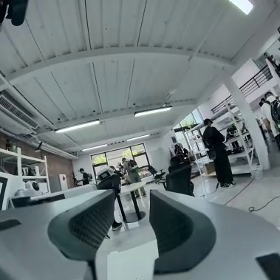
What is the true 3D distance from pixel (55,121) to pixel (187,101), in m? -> About 4.225 m apart.
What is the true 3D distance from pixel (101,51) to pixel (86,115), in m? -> About 1.907 m apart.
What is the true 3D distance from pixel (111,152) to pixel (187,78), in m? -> About 3.444 m apart.
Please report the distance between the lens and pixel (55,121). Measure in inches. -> That's 99.6 in.
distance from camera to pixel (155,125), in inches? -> The camera is 171.5 in from pixel (155,125).
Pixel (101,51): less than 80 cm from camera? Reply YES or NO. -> NO.
